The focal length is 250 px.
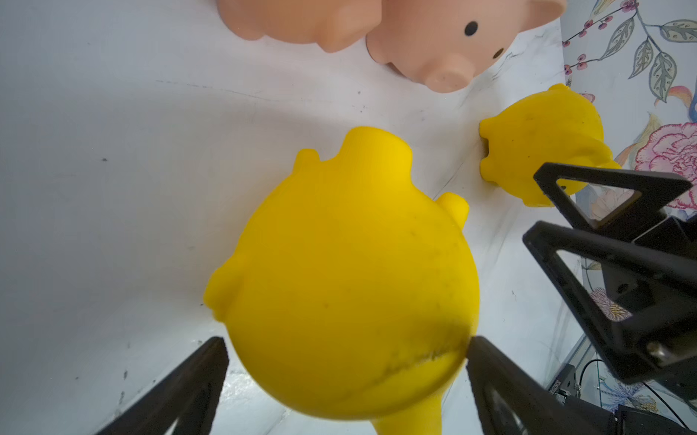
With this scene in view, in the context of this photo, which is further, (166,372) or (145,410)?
(166,372)

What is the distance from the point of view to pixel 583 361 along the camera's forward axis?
1.728 ft

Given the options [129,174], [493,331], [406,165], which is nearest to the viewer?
[406,165]

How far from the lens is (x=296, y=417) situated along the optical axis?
0.157 metres

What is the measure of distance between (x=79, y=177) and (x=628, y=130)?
839 mm

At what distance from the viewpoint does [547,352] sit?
0.415 m

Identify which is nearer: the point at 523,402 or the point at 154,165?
the point at 523,402

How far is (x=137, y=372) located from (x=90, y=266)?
0.049 m

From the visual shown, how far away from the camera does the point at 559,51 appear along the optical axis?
0.532 metres

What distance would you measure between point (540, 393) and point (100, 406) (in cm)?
16.2

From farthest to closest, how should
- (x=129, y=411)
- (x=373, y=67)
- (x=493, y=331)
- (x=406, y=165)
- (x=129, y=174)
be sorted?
1. (x=493, y=331)
2. (x=373, y=67)
3. (x=129, y=174)
4. (x=406, y=165)
5. (x=129, y=411)

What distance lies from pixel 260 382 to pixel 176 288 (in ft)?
0.251

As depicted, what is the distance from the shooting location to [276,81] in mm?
153

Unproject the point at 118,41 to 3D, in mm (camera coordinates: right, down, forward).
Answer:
(-104, -75, 110)

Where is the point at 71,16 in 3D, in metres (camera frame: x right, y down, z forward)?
(-0.116, -0.079, 0.101)

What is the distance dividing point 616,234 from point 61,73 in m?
0.328

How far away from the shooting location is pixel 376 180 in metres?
0.083

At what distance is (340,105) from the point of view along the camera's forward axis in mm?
181

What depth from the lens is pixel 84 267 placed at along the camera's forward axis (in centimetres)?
10.3

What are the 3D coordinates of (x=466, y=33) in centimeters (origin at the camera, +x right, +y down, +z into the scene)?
(7.2, -10.5, 15.0)

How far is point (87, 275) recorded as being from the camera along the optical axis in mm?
104

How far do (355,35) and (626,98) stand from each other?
2.384ft
